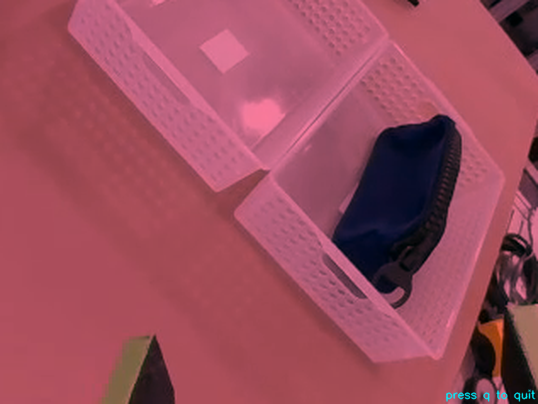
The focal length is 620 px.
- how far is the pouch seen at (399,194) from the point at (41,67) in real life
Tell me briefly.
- Looks like 13.4 inches.
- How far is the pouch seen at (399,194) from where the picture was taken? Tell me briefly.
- About 22.5 inches.
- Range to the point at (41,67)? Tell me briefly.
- The camera is 18.3 inches from the point at (41,67).
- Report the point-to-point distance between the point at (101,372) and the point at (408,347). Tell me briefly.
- Around 9.9 inches.
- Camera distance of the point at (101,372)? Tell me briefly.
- I'd say 15.8 inches.
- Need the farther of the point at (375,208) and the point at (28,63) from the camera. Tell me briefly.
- The farther one is the point at (375,208).
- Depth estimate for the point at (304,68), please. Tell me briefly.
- Roughly 25.8 inches from the viewpoint.
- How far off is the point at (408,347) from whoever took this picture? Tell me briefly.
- Approximately 19.7 inches.
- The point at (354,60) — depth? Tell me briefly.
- It's about 25.0 inches away.
